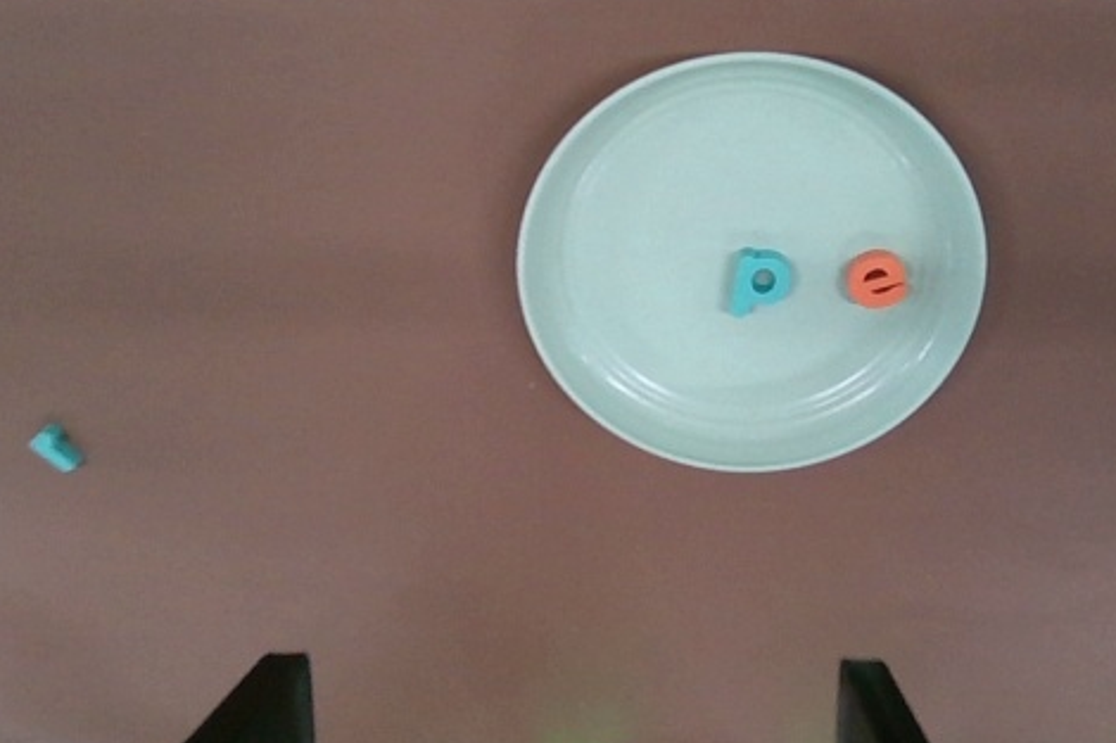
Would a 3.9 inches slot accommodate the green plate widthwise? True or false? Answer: False
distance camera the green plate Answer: Approximately 15.2 inches
